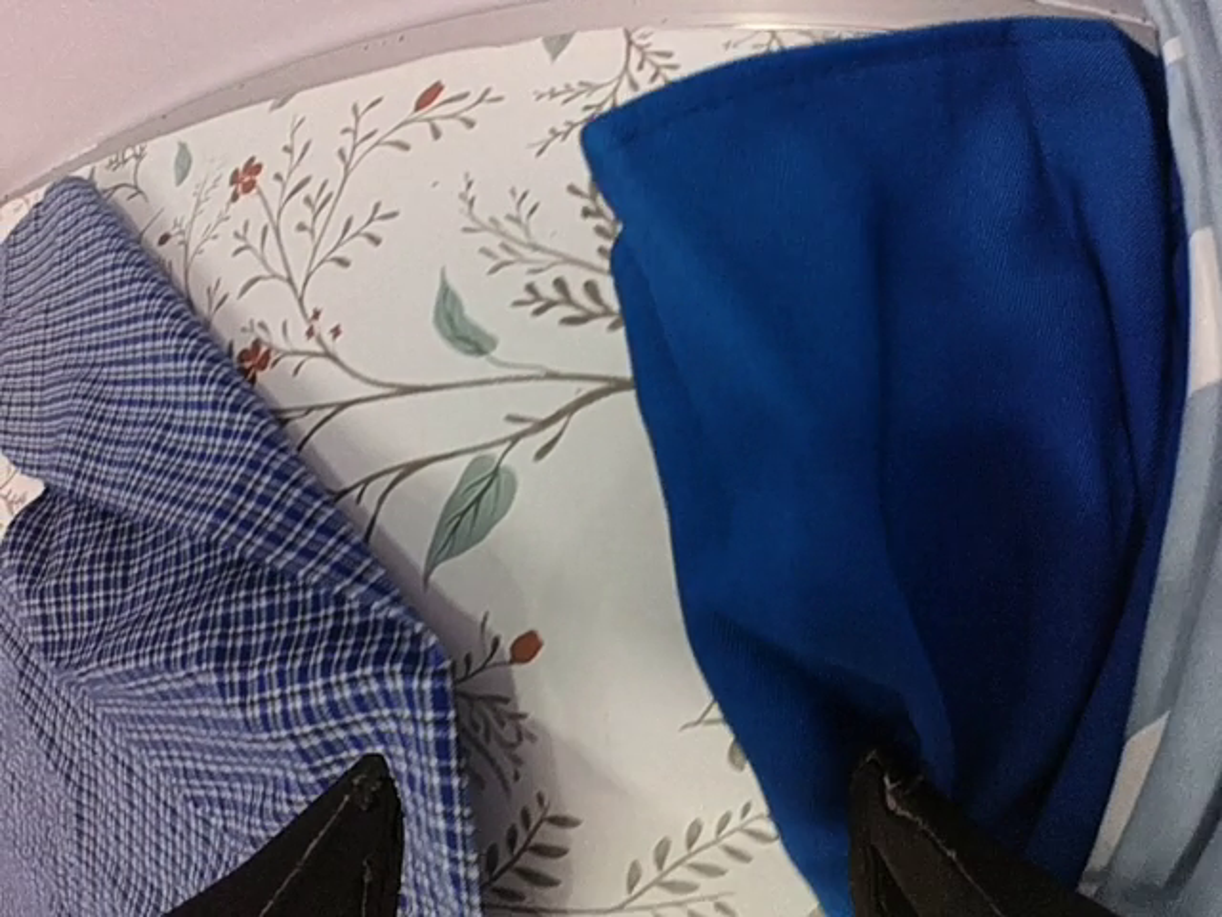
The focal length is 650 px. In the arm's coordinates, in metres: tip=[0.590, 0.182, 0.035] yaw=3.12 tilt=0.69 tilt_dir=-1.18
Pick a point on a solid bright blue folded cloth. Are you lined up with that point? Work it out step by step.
Solid bright blue folded cloth: pixel (919, 381)
Spot straight below the gripper: (664, 746)
Offset right in the picture ≈ 0.051 m
Offset up in the picture ≈ 0.066 m
Picture right, in the arm's axes = (cos(yaw), sin(yaw)) = (cos(3.12), sin(3.12)) = (-1.000, 0.022)
Picture up, in the arm's axes = (-sin(yaw), cos(yaw)) = (-0.022, -1.000)
Move = offset right × picture right + offset up × picture up = 0.051 × (-1.000, 0.022) + 0.066 × (-0.022, -1.000) = (-0.052, -0.065) m
Goal = tip + move = (0.590, 0.182) + (-0.052, -0.065) = (0.538, 0.117) m
Length of the move = √((-0.052)² + (-0.065)²) = 0.083 m
Lined up (within 0.02 m)? 0.083 ≥ 0.02, so no
